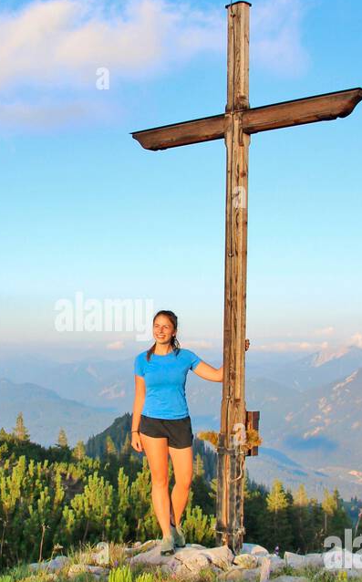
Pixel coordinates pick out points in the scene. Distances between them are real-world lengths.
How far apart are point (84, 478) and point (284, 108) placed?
6366 mm

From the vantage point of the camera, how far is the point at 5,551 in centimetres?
940

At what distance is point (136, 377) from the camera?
8636 mm

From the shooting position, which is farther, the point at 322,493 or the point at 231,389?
the point at 322,493

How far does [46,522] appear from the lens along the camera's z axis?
9.79 meters

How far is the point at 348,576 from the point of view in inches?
296

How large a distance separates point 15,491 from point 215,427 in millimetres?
2881

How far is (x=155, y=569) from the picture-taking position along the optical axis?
775 centimetres

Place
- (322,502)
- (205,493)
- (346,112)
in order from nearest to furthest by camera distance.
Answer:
1. (346,112)
2. (205,493)
3. (322,502)

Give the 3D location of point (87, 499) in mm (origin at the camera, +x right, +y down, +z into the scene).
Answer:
(-1226, 2770, 10074)

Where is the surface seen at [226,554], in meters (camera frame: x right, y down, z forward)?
(0.50, 2.88, 8.38)

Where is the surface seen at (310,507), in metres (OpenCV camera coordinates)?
(3.53, 5.96, 21.35)

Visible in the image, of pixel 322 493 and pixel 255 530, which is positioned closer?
pixel 255 530

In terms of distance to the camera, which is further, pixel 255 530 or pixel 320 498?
pixel 320 498

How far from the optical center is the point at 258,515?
13978 millimetres

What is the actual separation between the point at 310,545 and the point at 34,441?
6.06 meters

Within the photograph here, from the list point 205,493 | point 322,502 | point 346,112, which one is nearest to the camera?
point 346,112

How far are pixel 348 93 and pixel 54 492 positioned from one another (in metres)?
6.34

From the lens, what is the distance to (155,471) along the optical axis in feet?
28.4

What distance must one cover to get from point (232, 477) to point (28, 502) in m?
2.87

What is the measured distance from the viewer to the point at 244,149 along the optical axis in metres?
9.05

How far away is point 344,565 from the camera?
804cm

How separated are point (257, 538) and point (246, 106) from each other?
7.95 meters
